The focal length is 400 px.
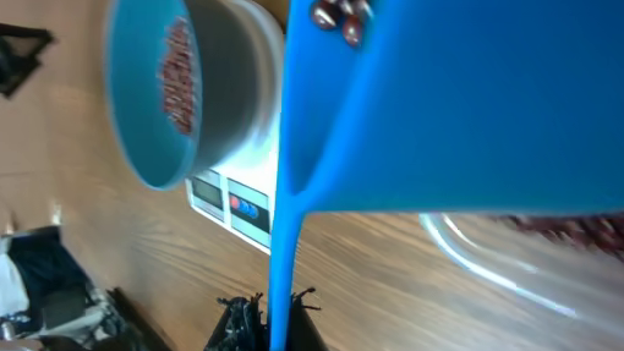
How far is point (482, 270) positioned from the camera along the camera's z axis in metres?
0.246

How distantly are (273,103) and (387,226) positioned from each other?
12.8 centimetres

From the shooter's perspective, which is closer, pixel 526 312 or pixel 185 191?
pixel 526 312

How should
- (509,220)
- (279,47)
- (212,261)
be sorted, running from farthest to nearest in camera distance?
(212,261), (279,47), (509,220)

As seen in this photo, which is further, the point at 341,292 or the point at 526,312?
the point at 341,292

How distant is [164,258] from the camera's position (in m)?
0.565

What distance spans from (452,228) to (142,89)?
29.7 cm

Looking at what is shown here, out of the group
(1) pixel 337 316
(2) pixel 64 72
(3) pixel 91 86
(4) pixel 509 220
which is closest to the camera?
(4) pixel 509 220

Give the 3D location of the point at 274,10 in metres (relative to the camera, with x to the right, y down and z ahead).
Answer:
(-0.032, -0.142, 0.338)

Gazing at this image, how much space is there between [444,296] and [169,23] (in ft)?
1.030

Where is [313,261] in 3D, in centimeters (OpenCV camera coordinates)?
(0.1, 7.4, 34.5)

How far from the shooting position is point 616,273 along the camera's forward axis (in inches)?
7.93

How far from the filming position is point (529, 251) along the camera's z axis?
0.226 meters

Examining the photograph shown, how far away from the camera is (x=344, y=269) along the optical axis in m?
0.322

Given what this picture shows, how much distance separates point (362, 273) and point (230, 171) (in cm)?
15.7

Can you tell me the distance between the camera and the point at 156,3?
32.6 centimetres

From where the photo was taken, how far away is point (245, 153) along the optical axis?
1.106 feet

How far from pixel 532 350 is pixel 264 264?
23.8cm

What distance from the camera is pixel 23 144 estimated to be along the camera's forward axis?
37.35 inches

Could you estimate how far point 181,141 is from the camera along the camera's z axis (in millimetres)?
371

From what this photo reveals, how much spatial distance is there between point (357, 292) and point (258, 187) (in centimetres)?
12.2

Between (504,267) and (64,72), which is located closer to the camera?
(504,267)

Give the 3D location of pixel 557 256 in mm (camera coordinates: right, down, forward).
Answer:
(127, 42, 217)
